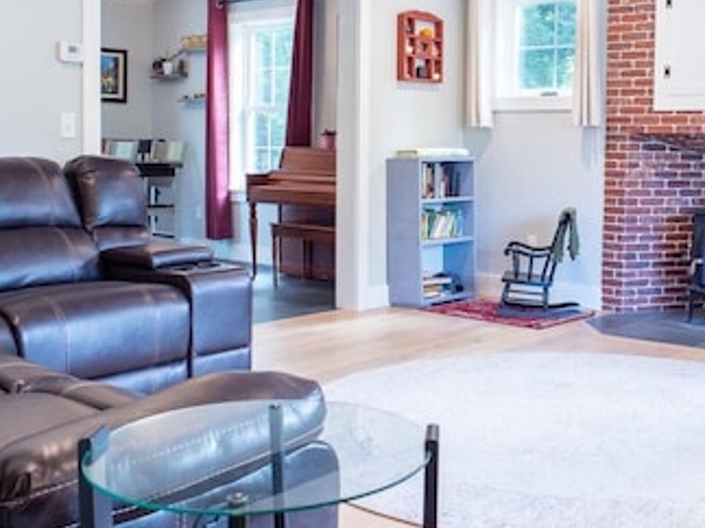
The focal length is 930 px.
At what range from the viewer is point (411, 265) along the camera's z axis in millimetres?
6040

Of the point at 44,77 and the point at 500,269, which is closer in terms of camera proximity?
the point at 44,77

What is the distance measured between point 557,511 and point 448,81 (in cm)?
417

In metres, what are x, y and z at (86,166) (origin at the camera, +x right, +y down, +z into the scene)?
(-1.16, -0.44, 4.31)

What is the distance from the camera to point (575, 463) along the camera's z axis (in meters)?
3.11

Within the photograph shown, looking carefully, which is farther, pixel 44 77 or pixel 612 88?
pixel 612 88

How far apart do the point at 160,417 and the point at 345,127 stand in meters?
4.56

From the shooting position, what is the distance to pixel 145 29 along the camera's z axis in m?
8.97

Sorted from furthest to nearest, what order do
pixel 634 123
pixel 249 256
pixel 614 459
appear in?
1. pixel 249 256
2. pixel 634 123
3. pixel 614 459

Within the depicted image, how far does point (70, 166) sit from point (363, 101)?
6.94 ft

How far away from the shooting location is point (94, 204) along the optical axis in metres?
4.23

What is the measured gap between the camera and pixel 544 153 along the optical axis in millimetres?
6107

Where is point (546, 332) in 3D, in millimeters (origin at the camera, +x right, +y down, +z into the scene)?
(1111, 394, 5261)

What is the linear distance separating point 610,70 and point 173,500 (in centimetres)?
494

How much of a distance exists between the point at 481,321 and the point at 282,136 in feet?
10.7

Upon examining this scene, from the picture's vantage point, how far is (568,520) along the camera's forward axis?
2641mm

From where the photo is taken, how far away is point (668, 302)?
19.3ft

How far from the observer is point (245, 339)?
404cm

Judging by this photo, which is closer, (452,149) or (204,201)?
(452,149)

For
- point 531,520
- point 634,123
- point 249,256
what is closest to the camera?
point 531,520

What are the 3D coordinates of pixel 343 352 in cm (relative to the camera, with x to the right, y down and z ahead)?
(-3, 44, 483)

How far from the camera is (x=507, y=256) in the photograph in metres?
6.34

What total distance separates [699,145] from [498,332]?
1.77 meters
